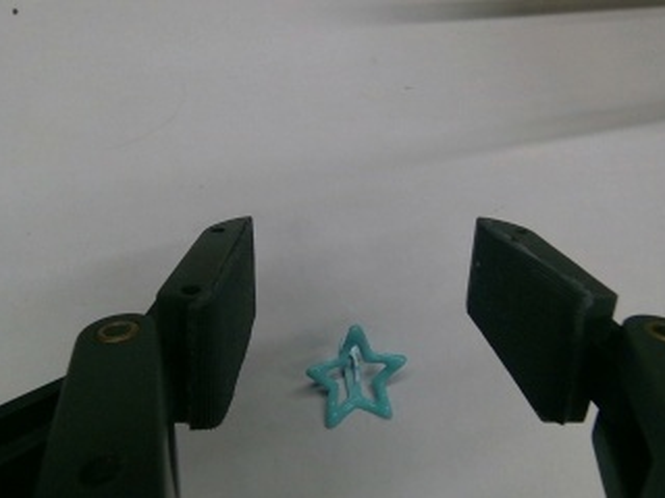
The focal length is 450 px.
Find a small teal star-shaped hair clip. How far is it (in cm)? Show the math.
Location: (356, 351)
Opposite edges: (327, 414), (388, 355)
Size in the image = sqrt((388 - 327)**2 + (414 - 355)**2) = 85 px
True size ~ 2.6 cm
Distance from the camera = focal length * true size / size in the image = 450 * 2.6 / 85 = 13.8 cm
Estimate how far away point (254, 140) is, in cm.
16.6
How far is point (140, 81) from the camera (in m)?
0.17
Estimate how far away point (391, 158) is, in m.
0.17
